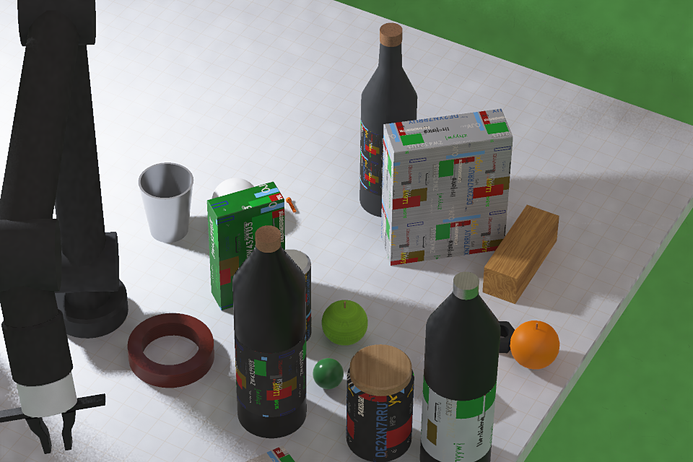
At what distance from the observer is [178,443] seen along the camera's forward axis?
2741 mm

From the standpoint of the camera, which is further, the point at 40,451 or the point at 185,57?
the point at 185,57

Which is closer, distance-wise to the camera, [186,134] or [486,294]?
[486,294]

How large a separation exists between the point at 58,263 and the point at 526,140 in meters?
1.03

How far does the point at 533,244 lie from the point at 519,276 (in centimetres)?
6.5

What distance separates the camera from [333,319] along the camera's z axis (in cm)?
283.3

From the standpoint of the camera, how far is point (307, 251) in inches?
117.96

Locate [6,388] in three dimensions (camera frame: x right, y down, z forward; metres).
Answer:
(-0.436, 0.202, 2.807)

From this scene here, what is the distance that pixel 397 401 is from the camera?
2644 millimetres

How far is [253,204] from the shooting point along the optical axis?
110.79 inches

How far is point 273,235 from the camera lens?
2566 mm

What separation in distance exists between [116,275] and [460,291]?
53.1cm

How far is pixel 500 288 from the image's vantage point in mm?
2919

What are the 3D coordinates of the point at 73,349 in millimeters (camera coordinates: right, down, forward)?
(-357, 154, 2859)

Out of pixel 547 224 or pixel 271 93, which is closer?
pixel 547 224

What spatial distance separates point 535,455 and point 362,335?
87.1 cm

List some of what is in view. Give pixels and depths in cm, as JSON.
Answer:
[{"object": "cup", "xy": [167, 200], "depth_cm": 293.8}, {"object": "jar", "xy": [380, 403], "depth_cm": 263.9}]

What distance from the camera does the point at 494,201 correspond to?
2934 mm
